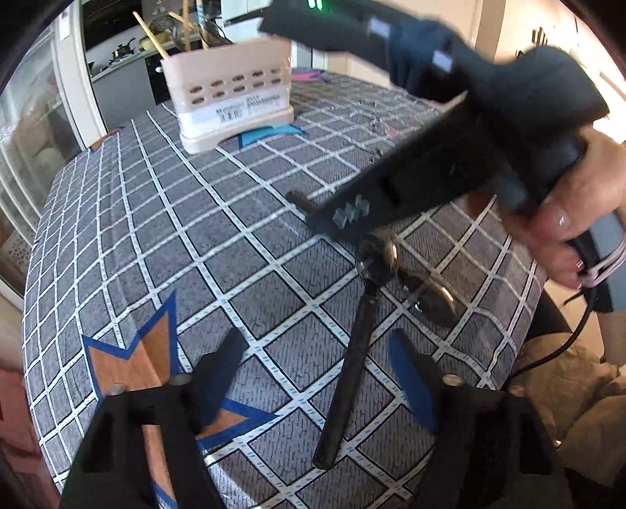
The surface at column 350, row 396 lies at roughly 5 in from the camera.
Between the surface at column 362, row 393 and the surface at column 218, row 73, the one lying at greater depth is the surface at column 218, row 73.
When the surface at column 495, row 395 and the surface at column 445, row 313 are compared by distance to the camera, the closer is the surface at column 495, row 395.
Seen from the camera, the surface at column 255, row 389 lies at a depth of 5 in.
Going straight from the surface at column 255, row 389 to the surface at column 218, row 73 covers 12 in.
